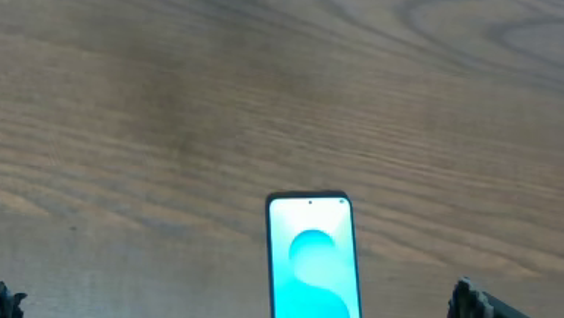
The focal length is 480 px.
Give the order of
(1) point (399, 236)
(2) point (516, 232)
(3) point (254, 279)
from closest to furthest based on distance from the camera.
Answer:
(3) point (254, 279), (1) point (399, 236), (2) point (516, 232)

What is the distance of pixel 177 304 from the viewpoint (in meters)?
0.37

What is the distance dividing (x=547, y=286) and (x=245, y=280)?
290 millimetres

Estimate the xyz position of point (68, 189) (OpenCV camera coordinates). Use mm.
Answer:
(-168, 24, 361)

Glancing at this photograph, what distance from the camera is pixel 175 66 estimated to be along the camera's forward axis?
0.41 metres

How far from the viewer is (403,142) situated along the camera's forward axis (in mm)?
459

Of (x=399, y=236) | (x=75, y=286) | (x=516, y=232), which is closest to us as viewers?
(x=75, y=286)

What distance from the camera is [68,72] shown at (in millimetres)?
379

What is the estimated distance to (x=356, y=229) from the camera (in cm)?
42.6

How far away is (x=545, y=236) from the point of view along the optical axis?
0.48 meters

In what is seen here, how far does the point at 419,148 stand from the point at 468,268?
0.383 feet

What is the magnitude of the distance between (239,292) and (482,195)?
0.25m

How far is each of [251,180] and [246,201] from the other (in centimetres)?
1.8

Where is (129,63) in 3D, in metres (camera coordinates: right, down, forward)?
(-0.131, -0.082, 0.397)

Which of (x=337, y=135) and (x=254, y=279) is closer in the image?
(x=254, y=279)

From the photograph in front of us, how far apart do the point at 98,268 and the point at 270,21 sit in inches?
10.42

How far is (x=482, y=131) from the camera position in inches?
19.21

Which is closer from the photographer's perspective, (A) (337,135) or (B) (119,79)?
(B) (119,79)

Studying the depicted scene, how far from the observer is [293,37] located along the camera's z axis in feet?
1.47

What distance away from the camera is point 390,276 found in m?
0.42

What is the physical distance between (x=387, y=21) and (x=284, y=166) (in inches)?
7.42

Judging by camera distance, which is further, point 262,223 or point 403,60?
point 403,60

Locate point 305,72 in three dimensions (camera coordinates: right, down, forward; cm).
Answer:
(2.1, -8.0, 44.4)
